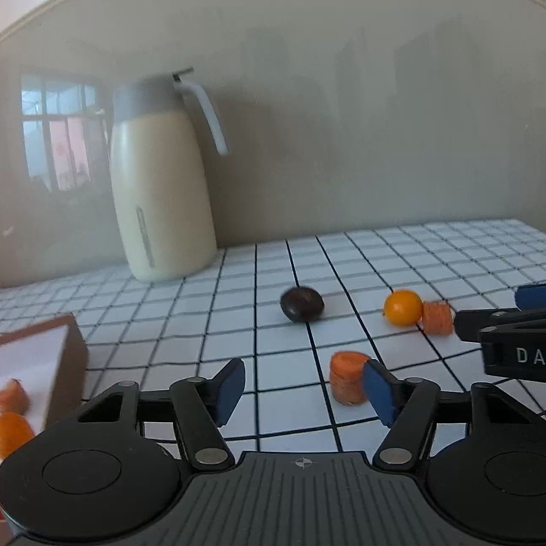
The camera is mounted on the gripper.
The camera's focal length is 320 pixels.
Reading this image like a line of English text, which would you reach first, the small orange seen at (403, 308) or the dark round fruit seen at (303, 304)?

the dark round fruit

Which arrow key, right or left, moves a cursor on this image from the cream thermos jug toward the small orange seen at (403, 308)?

right

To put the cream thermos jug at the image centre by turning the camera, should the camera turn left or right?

left

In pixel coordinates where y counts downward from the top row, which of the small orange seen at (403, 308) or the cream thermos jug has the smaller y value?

the cream thermos jug

